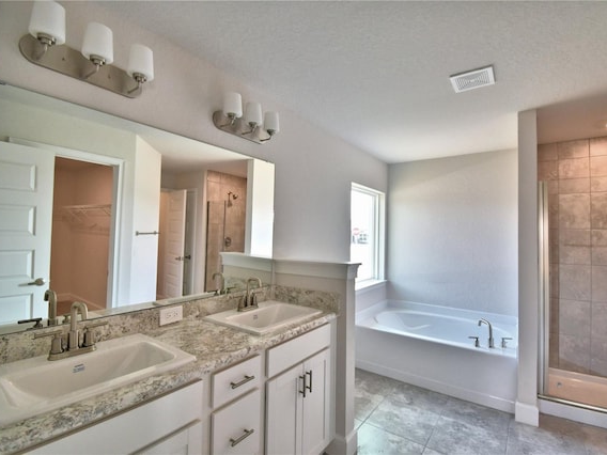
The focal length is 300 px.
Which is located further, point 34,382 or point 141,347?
point 141,347

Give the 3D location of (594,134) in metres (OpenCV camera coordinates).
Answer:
(2.76, -0.88, 2.79)

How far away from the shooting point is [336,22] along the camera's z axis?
1.45m

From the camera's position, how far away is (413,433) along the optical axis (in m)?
2.13

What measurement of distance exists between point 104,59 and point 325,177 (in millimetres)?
1969

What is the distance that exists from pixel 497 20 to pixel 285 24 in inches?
39.2

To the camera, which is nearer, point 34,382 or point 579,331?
point 34,382

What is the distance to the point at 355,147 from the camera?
136 inches

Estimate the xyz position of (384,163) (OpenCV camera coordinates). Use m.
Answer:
(1.12, -0.88, 4.13)

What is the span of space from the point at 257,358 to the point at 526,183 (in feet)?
7.85

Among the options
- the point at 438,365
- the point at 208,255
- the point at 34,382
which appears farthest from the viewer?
the point at 438,365

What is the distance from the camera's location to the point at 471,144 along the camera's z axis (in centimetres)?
326

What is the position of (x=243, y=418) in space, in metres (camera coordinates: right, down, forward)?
(-0.26, 0.82, 1.30)

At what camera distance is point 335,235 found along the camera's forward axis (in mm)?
3101

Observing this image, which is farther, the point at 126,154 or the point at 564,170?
the point at 564,170

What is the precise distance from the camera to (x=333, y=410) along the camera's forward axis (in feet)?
6.29

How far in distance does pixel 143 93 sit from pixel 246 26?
0.61 metres

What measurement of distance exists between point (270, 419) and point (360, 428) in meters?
1.10

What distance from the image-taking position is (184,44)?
1.65m

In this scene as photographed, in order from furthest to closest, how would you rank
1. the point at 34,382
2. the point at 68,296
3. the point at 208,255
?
the point at 208,255, the point at 68,296, the point at 34,382

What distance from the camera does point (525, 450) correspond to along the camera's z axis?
196 cm

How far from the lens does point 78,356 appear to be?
118 centimetres

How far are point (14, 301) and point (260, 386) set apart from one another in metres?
1.05
